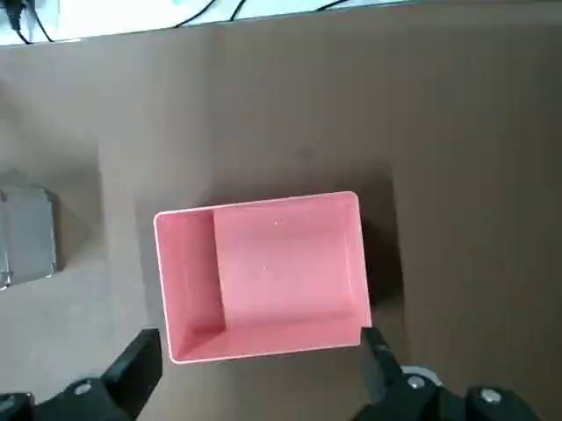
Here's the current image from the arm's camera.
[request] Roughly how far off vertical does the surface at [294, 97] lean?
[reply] 90 deg
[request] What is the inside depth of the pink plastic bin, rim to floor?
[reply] 94 mm
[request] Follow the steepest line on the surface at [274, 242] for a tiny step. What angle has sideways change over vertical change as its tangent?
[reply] 89 deg
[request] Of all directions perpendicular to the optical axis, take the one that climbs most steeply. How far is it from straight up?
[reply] 89 deg
